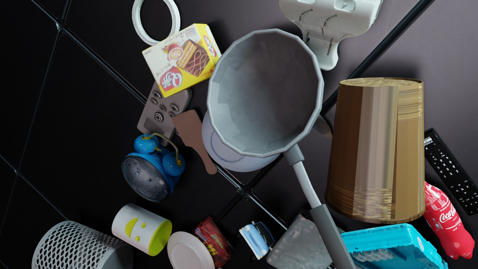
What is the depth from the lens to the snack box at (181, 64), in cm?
56.0
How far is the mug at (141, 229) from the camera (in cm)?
76.8
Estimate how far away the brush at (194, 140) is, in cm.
65.2
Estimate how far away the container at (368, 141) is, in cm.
46.2
